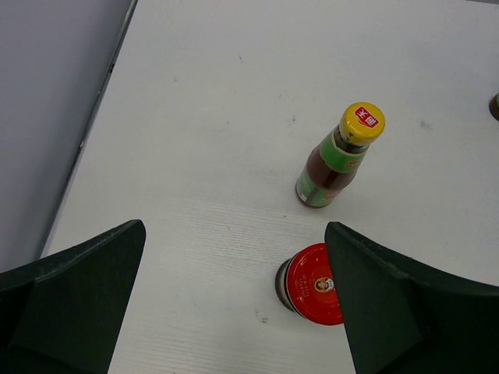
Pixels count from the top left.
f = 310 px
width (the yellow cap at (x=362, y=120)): 3.3 cm
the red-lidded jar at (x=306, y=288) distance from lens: 24.4 cm
